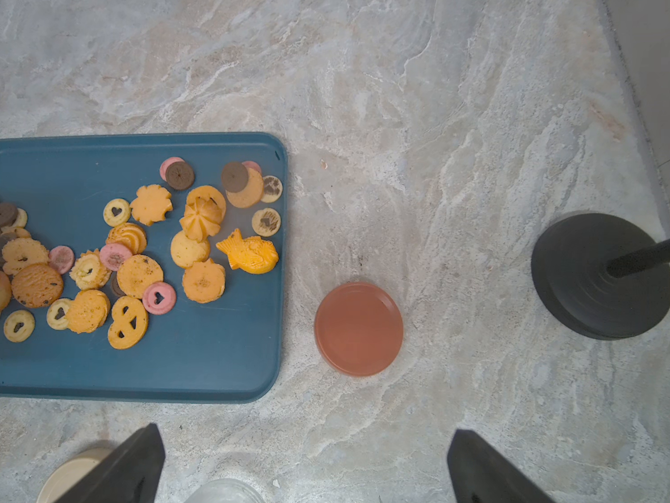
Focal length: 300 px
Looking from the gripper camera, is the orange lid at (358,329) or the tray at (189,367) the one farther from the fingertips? the tray
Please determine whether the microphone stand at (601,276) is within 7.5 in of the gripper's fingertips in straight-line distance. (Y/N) N
